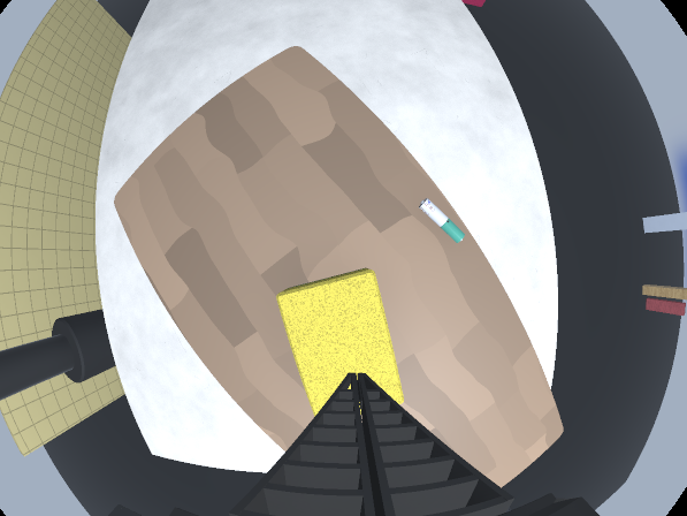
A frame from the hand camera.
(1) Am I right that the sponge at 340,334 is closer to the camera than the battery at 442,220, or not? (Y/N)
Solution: Y
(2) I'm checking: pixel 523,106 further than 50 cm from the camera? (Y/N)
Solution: Y
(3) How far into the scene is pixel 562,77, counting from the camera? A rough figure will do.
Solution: That's 1.16 m.
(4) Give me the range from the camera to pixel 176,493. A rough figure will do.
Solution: The camera is 1.09 m from pixel 176,493.
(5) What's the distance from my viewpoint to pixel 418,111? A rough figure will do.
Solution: 0.21 m from the camera.
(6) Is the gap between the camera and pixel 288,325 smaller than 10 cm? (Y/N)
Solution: N
